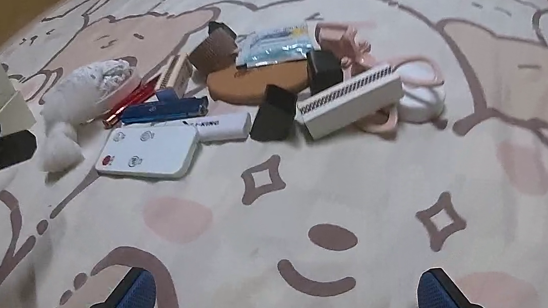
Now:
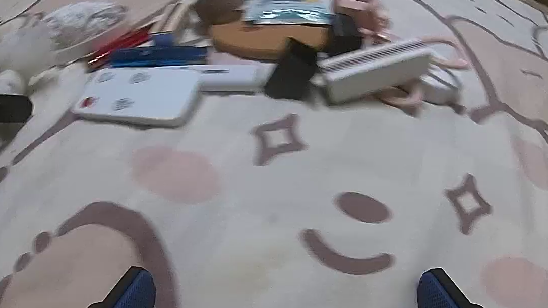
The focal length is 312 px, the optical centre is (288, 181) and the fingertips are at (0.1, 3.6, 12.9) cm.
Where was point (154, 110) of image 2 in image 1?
[160, 165]
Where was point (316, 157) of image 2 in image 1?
[294, 194]
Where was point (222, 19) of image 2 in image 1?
[218, 65]
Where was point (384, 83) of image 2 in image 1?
[361, 113]
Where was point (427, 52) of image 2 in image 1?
[399, 76]
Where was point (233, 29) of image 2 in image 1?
[227, 76]
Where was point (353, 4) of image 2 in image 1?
[332, 35]
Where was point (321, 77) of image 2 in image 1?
[301, 118]
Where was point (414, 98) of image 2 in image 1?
[390, 123]
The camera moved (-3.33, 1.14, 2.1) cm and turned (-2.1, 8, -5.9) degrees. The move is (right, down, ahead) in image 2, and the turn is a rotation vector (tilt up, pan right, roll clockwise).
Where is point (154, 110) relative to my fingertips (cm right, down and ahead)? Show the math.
Match in image 1: (160, 165)
Lens distortion: large, but it has little effect on this depth
With the camera's turn undone = (160, 165) rotated by (2.1, -8, 5.9) degrees = (108, 136)
Disparity in x = 108 - 154 = -46 px
Pixels from centre = 108 - 288 = -180 px
Depth = (focal length · move right - pixels from centre · move ahead) / disparity = (312 · (-3.33) - (-180) · 2.1) / (-46) = (-1038.96 - (-378)) / (-46) = -660.96 / (-46) = 14.4 cm
Right of the camera ≈ -6.8 cm
Down from the camera ≈ -3.6 cm
From the fingertips = (right, down, depth) - fingertips = (-6.8, -3.6, 14.4) - (0.1, 3.6, 12.9) = (-6.9, -7.2, 1.5) cm
Between the fingers? no
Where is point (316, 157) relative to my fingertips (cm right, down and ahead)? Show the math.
Match in image 1: (294, 194)
Lens distortion: small
With the camera's turn undone = (294, 194) rotated by (2.1, -8, 5.9) degrees = (250, 181)
Disparity in x = 250 - 316 = -66 px
Pixels from centre = 250 - 288 = -38 px
Depth = (focal length · move right - pixels from centre · move ahead) / disparity = (312 · (-3.33) - (-38) · 2.1) / (-66) = (-1038.96 - (-79.8)) / (-66) = -959.16 / (-66) = 14.5 cm
Right of the camera = (x - centre x) · depth / focal length = (316 - 288) · 14.5 / 312 = 1.3 cm
Down from the camera = (y - centre y) · depth / focal length = (157 - 181) · 14.5 / 312 = -1.1 cm
From the fingertips = (right, down, depth) - fingertips = (1.3, -1.1, 14.5) - (0.1, 3.6, 12.9) = (1.2, -4.7, 1.6) cm
Between the fingers? no
